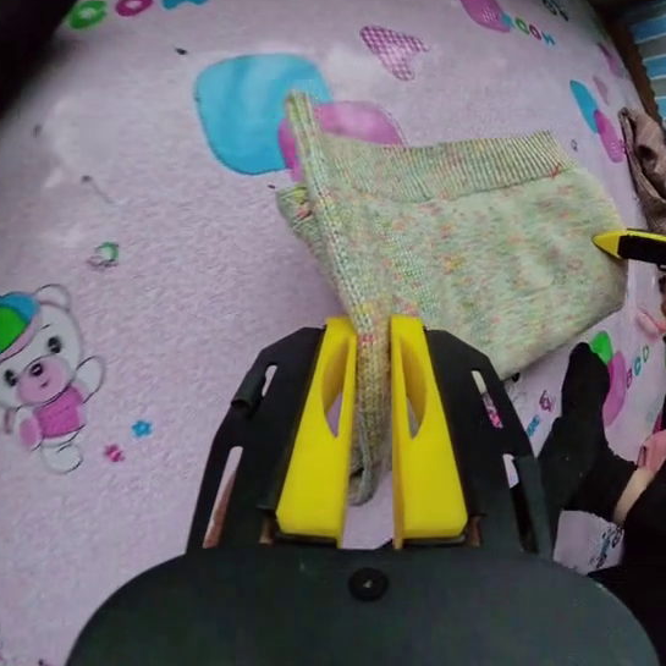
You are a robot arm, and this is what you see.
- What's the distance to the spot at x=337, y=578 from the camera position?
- ~49 millimetres
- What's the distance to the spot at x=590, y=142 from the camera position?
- ~457 millimetres
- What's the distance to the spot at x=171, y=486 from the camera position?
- ~233 millimetres
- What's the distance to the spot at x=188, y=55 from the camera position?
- ~224 millimetres
